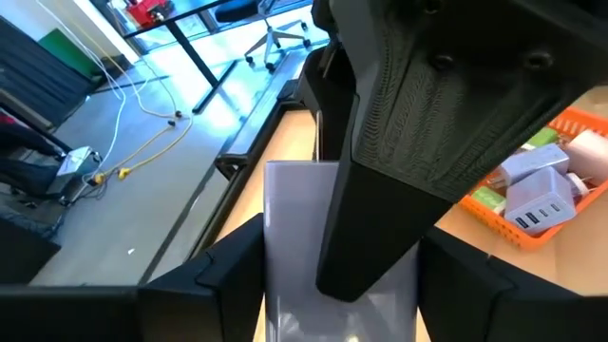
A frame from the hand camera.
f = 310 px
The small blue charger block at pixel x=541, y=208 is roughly 6.1 centimetres across.
